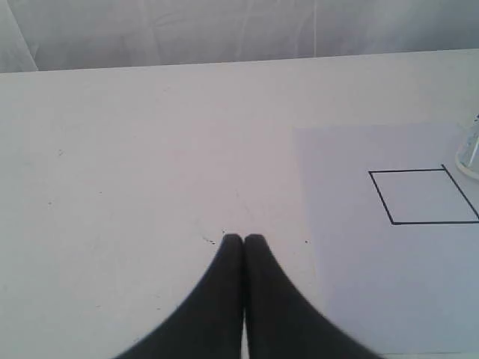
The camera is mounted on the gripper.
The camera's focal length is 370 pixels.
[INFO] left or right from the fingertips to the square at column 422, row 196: Right
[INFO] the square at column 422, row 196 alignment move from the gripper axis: Right 17.9 cm, then down 8.7 cm
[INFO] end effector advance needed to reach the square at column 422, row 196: 22.9 cm
